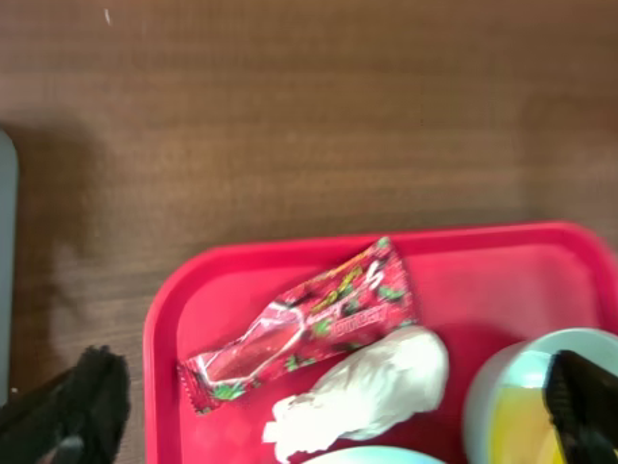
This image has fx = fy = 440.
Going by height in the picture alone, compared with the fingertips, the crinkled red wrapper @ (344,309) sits higher.
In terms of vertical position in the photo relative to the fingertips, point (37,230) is further up.
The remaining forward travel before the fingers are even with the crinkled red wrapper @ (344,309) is 0.13 metres.
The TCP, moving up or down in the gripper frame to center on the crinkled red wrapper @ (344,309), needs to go 0.08 metres down.
